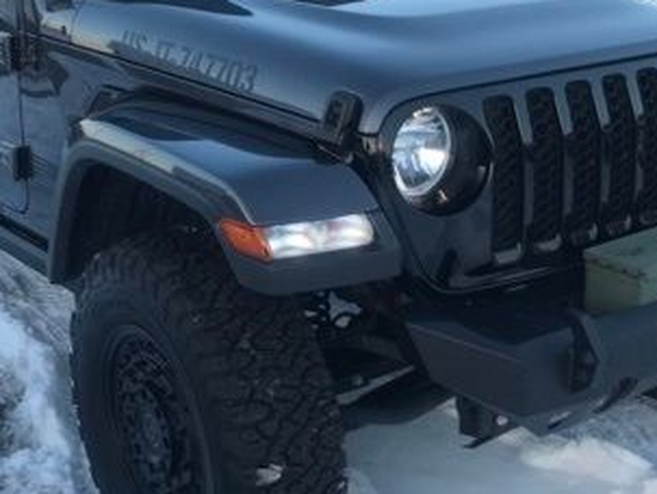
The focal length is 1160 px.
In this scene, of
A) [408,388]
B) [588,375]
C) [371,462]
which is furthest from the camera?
[371,462]

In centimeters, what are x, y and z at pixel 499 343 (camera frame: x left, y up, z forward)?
(-35, -20, 240)

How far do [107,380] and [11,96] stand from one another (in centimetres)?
108

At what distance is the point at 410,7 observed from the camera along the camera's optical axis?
2.93 metres

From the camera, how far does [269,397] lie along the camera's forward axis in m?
2.57

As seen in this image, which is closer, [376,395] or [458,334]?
[458,334]

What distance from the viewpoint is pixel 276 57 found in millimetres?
2694

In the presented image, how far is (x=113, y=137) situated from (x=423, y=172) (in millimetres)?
803

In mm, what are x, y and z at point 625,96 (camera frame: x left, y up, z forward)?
(-710, 361, 2781)

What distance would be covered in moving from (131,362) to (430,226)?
87 centimetres

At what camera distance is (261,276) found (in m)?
2.41

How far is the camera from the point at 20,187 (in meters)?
3.67

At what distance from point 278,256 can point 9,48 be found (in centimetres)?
152

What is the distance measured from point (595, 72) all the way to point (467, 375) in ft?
2.65

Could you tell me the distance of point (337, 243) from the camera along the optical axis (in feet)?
7.95

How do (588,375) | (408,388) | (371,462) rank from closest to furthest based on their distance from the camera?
(588,375) → (408,388) → (371,462)

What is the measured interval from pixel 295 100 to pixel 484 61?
1.42 feet

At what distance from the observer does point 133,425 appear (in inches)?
117

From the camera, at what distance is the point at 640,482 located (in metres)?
3.30

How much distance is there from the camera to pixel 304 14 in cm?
290

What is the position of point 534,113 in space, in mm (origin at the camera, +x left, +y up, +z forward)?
(-466, 302, 2633)

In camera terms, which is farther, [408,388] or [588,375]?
[408,388]

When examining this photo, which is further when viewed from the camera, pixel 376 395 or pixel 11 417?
pixel 11 417
